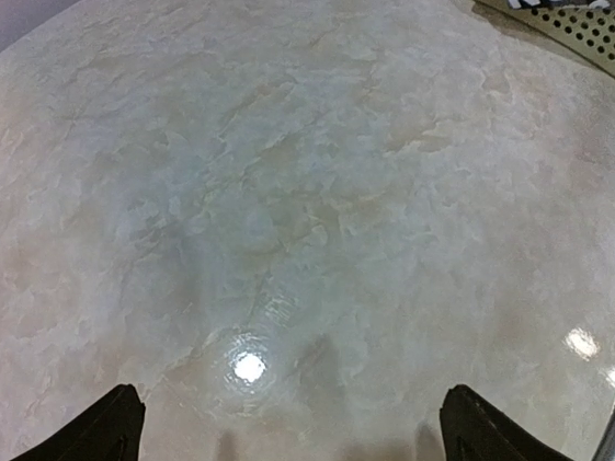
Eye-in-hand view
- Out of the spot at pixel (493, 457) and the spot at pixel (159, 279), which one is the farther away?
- the spot at pixel (159, 279)
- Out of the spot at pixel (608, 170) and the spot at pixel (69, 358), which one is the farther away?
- the spot at pixel (608, 170)
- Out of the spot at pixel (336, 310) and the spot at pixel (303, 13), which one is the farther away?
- the spot at pixel (303, 13)
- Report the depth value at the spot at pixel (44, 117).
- 265 millimetres
